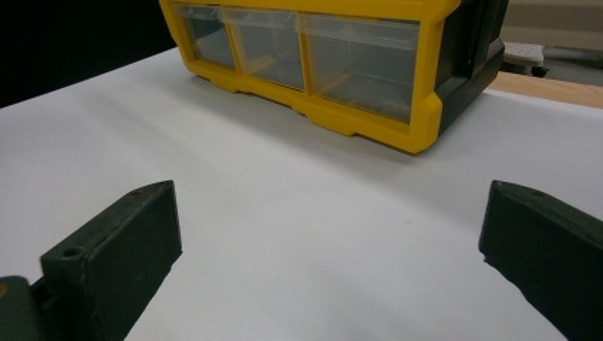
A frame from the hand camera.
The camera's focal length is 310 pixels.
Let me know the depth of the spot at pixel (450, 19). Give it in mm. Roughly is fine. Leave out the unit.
214
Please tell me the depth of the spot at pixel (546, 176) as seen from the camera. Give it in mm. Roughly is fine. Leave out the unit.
225
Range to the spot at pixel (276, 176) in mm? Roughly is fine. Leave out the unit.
264
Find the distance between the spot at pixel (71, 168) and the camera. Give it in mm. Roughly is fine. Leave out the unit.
317
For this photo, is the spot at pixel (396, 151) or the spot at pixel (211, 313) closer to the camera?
spot at pixel (211, 313)
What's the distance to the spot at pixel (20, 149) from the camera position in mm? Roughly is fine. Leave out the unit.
363
